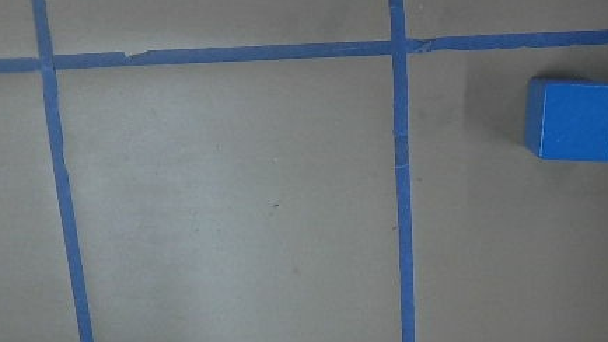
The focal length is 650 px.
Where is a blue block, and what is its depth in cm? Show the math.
Location: (573, 115)
Endpoints: (569, 159), (576, 81)
Size in pixels = √((576 - 569)² + (159 - 81)²) = 78 px
Real size ≈ 5.0 cm
Depth = focal length × real size / size in pixels = 650 × 5.0 / 78 = 41.7 cm
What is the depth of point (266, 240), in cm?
48.1
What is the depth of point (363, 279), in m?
0.49
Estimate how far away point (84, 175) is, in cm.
46.8
